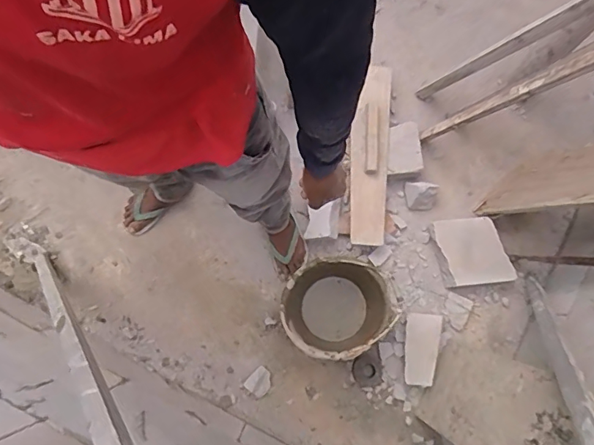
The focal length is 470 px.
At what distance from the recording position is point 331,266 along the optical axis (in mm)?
1245

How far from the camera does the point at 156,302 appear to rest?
54.67 inches

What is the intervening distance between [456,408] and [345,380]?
0.318m

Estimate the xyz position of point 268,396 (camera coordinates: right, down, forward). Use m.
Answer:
(-0.081, 0.501, 1.341)

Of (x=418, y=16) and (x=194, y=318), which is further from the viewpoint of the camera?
(x=418, y=16)

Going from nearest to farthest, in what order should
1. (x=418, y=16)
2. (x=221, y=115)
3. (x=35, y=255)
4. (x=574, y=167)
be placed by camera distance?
(x=221, y=115), (x=574, y=167), (x=35, y=255), (x=418, y=16)

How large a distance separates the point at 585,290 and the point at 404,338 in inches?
18.60

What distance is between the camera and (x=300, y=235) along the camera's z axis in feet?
4.644

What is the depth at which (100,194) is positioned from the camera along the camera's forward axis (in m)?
1.419

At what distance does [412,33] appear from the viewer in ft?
5.115

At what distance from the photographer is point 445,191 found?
1434 mm

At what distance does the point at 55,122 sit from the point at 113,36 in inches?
7.01

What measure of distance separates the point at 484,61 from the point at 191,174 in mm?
906

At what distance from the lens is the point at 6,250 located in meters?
1.354

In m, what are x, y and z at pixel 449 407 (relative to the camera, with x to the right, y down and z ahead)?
(0.390, 0.472, 1.188)

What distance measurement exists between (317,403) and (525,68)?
113.4cm

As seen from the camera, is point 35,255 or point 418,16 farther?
point 418,16

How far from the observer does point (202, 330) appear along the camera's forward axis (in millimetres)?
1376

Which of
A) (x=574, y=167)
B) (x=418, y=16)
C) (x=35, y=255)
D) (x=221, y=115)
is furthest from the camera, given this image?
(x=418, y=16)

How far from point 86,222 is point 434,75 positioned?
1191 millimetres

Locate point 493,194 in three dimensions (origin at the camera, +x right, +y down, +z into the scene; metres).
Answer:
(0.597, -0.086, 1.412)

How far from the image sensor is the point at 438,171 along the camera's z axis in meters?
1.441

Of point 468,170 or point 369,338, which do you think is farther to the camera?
point 468,170
